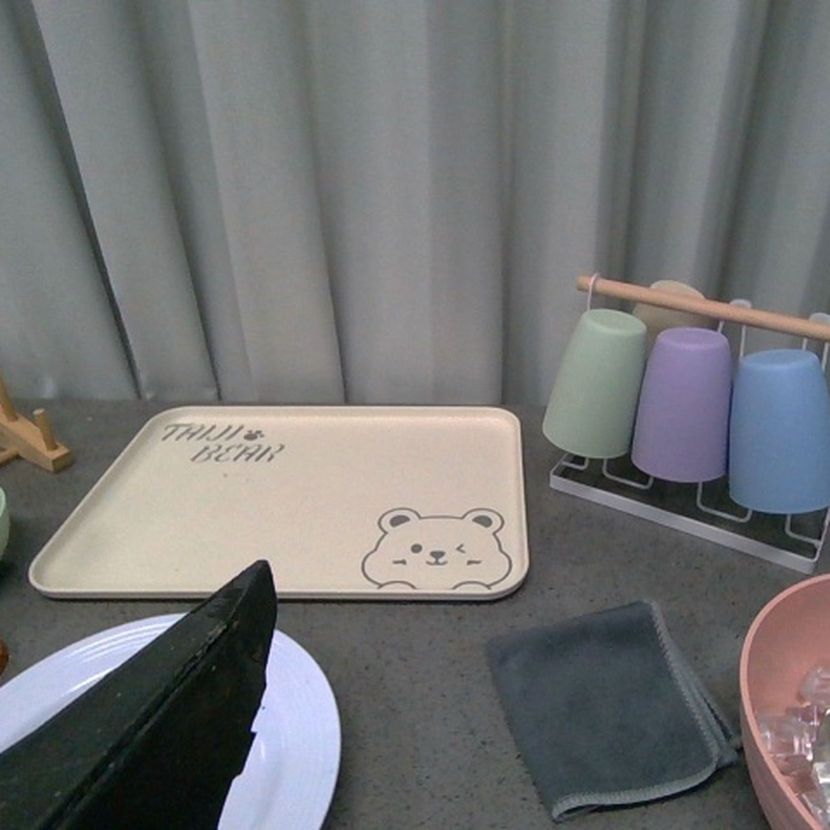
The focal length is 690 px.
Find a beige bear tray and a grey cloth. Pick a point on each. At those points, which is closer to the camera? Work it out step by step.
Beige bear tray: pixel (367, 502), depth: about 61.5 cm
Grey cloth: pixel (616, 725), depth: about 40.9 cm
Depths: 40.9 < 61.5
Closer to the camera: grey cloth
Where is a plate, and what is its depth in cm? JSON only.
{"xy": [282, 791], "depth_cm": 35.8}
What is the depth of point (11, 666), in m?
0.46
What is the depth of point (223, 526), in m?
0.59
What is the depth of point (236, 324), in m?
0.74
